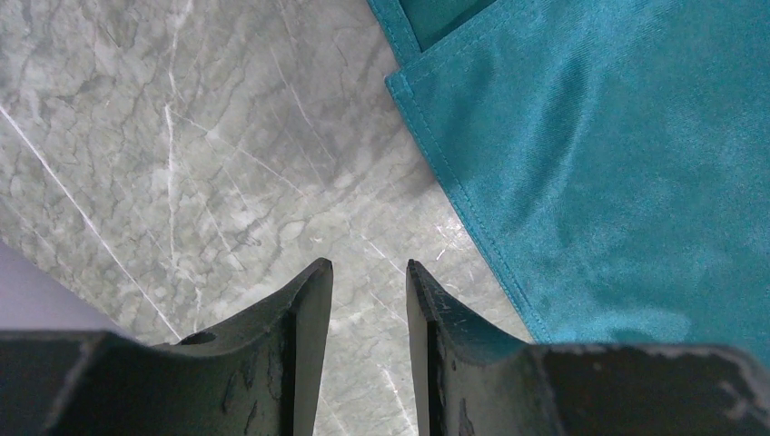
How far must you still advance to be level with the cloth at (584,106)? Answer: 4.0 centimeters
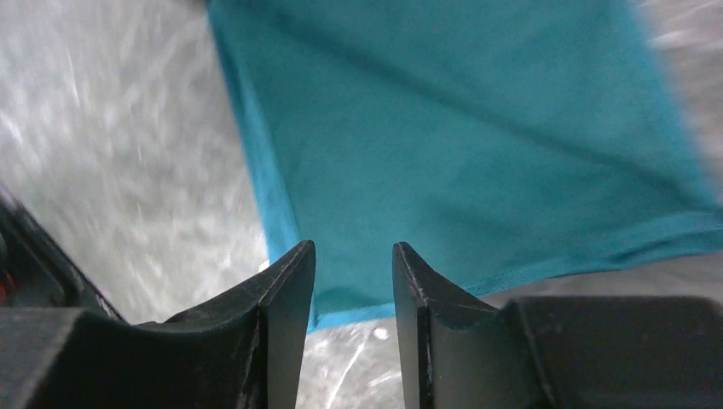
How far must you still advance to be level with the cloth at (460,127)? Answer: 8.4 centimeters
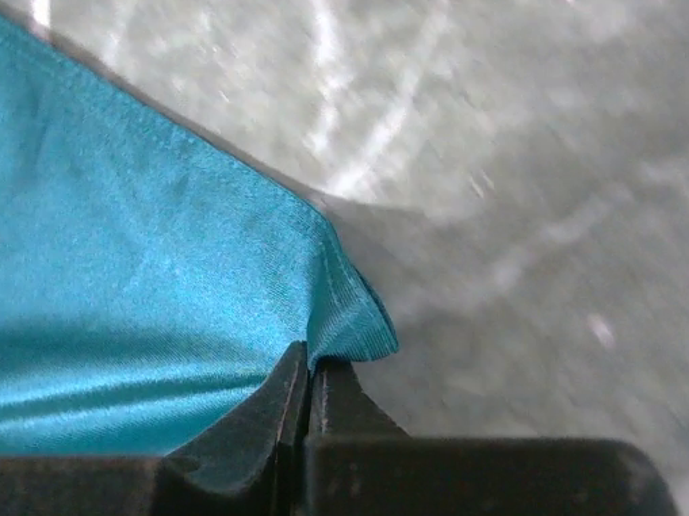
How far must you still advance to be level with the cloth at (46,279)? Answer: 3.8 centimeters
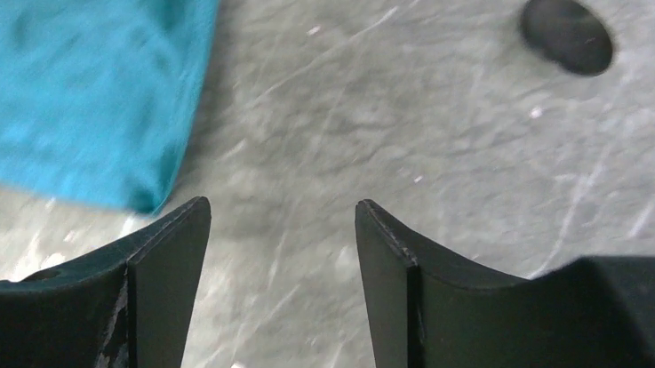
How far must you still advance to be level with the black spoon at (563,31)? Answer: 10.2 centimeters
